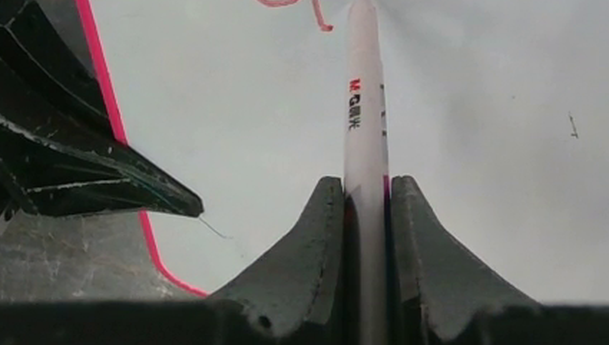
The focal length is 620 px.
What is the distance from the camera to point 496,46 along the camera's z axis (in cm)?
18.2

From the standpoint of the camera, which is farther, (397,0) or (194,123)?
(194,123)

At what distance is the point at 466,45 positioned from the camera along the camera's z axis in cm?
18.6

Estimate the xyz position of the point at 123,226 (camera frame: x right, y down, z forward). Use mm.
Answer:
(-116, 34, 424)

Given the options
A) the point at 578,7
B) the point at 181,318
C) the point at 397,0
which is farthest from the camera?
the point at 397,0

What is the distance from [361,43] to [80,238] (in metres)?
0.321

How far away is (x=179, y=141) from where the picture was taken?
0.938 feet

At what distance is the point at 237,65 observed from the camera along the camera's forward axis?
9.16 inches

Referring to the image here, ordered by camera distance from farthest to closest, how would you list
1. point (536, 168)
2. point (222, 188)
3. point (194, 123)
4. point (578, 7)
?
1. point (222, 188)
2. point (194, 123)
3. point (536, 168)
4. point (578, 7)

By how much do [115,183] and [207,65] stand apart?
100 millimetres

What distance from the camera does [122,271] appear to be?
427 mm

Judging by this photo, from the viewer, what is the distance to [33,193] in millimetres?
314

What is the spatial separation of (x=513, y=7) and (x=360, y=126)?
0.220 feet

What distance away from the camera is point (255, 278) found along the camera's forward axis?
3.48 inches

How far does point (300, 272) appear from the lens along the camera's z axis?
8.9cm

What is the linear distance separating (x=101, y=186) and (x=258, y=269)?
0.240 meters

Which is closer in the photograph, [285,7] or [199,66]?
[285,7]

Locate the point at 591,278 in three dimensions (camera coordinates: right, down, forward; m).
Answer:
(0.118, 0.044, 0.246)

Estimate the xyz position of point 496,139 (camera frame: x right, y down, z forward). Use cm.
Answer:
(6.7, -1.1, 21.1)

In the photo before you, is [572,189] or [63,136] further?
[63,136]

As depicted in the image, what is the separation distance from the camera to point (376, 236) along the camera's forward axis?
10.5 centimetres

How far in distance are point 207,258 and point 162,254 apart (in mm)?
33

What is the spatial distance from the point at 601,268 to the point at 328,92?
130 millimetres
